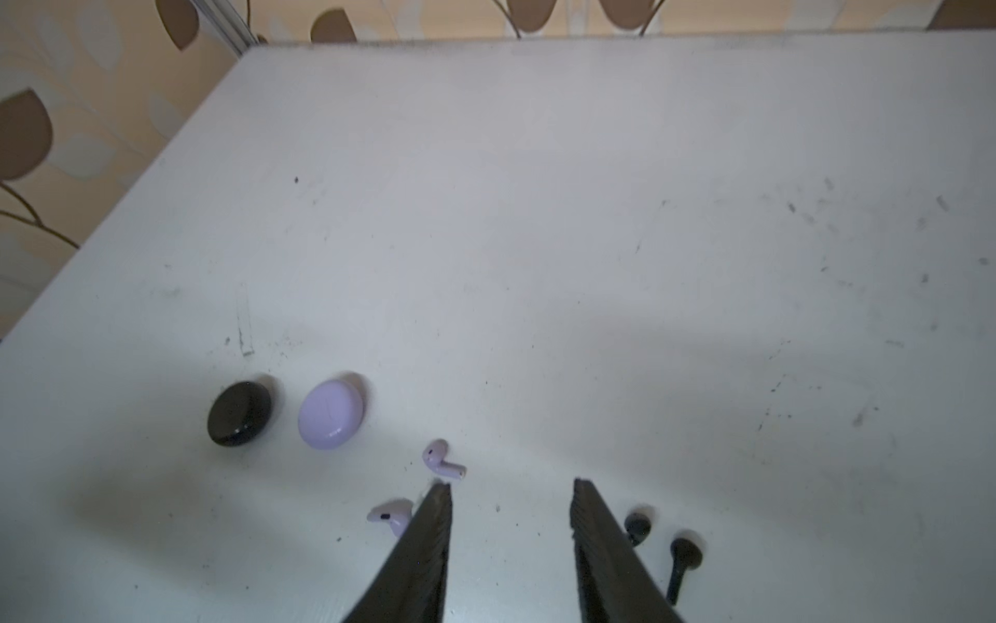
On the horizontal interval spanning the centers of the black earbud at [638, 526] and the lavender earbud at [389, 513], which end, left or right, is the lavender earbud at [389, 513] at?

left

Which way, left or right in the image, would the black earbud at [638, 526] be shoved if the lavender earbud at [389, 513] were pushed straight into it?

right

